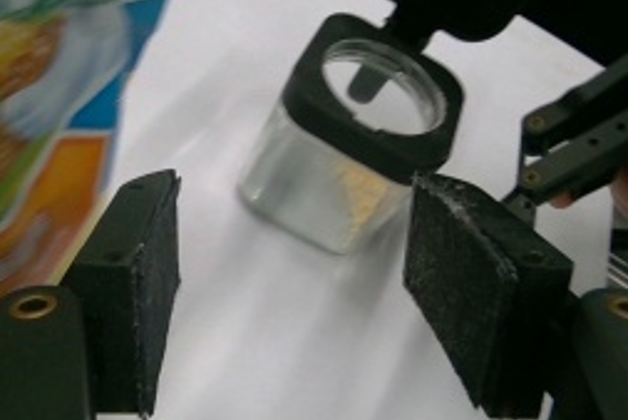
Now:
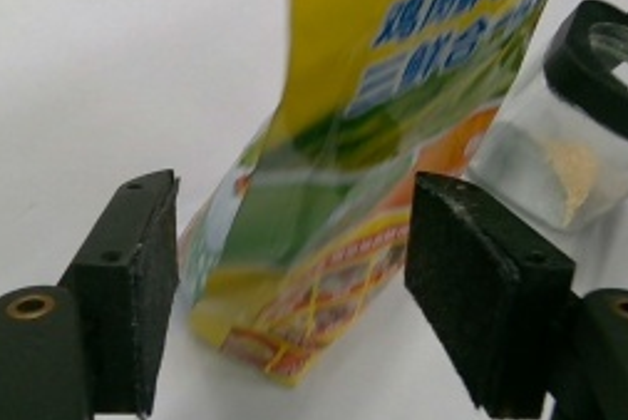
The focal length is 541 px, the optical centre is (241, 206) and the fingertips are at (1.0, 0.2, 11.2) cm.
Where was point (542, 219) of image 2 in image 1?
[318, 242]
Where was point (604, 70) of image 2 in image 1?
[331, 99]
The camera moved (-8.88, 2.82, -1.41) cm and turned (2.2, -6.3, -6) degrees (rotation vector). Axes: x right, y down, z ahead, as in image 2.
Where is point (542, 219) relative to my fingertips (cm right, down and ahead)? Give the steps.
In image 1: (318, 242)
Lens distortion: small
Without the rotation = (318, 242) rotated by (-2.2, 6.3, 6) degrees = (375, 275)
Parallax in x = 375 − 542 = -167 px
Pixels from centre = 375 − 241 = 134 px
Depth = (focal length × move right − pixels from centre × move ahead) ÷ parallax = (541 × (-8.88) − 134 × (-1.41)) ÷ (-167) = (-4804.08 − (-188.94)) ÷ (-167) = -4615.14 ÷ (-167) = 27.6 cm
Right of the camera = (x − centre x) × depth ÷ focal length = (542 − 241) × 27.6 ÷ 541 = 15.4 cm
Down from the camera = (y − centre y) × depth ÷ focal length = (219 − 206) × 27.6 ÷ 541 = 0.7 cm
From the fingertips = (right, down, depth) − fingertips = (15.4, 0.7, 27.6) − (1.0, 0.2, 11.2) = (14.4, 0.5, 16.4) cm
Would closing now pinch that exact spot? no
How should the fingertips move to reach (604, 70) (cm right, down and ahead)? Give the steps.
In image 1: (331, 99)
Lens distortion: small
Without the rotation = (331, 99) rotated by (-2.2, 6.3, 6) degrees = (403, 131)
Parallax in x = 403 − 604 = -201 px
Pixels from centre = 403 − 241 = 162 px
Depth = (focal length × move right − pixels from centre × move ahead) ÷ parallax = (541 × (-8.88) − 162 × (-1.41)) ÷ (-201) = (-4804.08 − (-228.42)) ÷ (-201) = -4575.66 ÷ (-201) = 22.8 cm
Right of the camera ≈ 15.5 cm
Down from the camera ≈ -5.8 cm
From the fingertips = (right, down, depth) − fingertips = (15.5, -5.8, 22.8) − (1.0, 0.2, 11.2) = (14.5, -6.0, 11.6) cm
Would closing now pinch that exact spot? no
